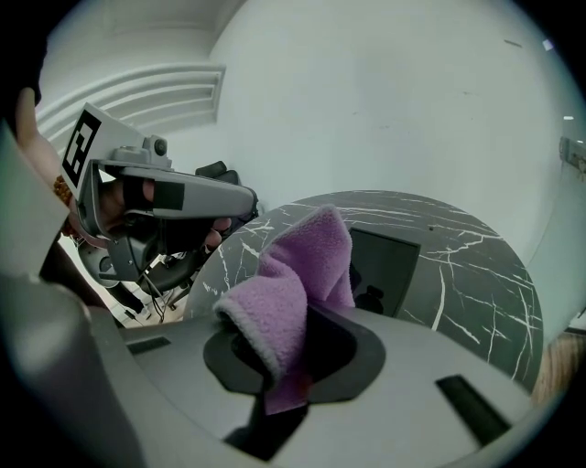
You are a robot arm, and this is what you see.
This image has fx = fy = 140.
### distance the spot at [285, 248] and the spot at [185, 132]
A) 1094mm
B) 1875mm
B)

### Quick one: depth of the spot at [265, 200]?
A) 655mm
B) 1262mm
B)

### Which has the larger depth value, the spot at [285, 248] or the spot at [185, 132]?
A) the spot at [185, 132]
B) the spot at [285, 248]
A)

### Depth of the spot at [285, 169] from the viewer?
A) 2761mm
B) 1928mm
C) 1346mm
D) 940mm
D)

